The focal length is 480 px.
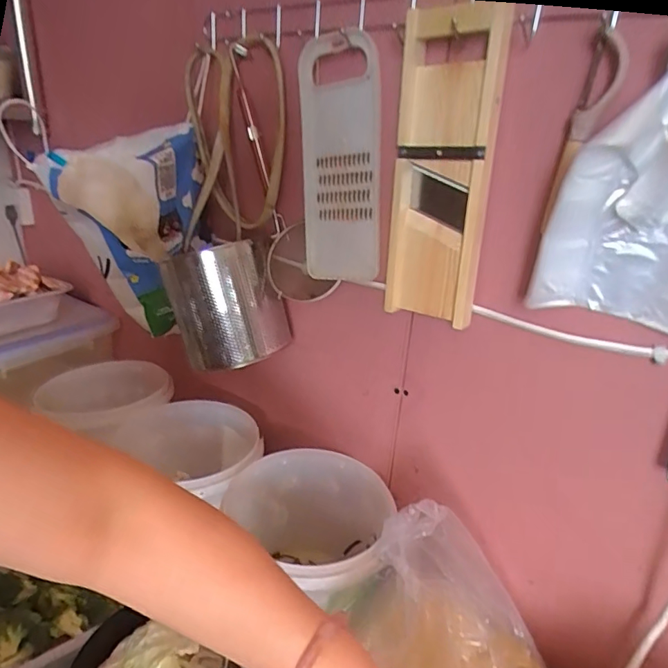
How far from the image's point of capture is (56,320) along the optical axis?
41.79 inches

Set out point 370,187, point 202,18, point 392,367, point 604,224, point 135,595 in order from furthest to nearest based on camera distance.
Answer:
point 202,18 > point 392,367 > point 370,187 > point 604,224 > point 135,595

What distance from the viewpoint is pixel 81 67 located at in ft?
3.09

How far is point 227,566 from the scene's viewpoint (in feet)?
1.09

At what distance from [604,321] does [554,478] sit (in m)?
0.18

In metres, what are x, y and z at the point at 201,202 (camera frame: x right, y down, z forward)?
(-0.194, -0.192, 0.711)

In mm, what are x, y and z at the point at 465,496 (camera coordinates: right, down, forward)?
(159, 196, 585)

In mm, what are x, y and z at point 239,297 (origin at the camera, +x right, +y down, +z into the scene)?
(-127, -49, 650)

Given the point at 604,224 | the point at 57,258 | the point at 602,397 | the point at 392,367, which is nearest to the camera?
the point at 604,224

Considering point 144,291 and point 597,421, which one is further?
point 144,291

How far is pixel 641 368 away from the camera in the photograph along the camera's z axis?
0.43 m

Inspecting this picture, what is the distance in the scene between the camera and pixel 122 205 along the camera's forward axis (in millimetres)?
701

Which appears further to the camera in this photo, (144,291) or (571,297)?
(144,291)

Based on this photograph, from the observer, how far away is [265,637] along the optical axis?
0.32 meters

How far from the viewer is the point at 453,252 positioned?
0.50 meters

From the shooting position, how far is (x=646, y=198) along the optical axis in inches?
14.76

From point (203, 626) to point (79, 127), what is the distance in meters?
0.98

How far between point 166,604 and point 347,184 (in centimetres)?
45.5

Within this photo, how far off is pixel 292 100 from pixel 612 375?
1.602 ft

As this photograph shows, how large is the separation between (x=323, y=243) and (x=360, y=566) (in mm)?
379

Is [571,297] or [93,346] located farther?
[93,346]

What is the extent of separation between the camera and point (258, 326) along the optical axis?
661 mm

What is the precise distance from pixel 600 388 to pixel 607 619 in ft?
0.85
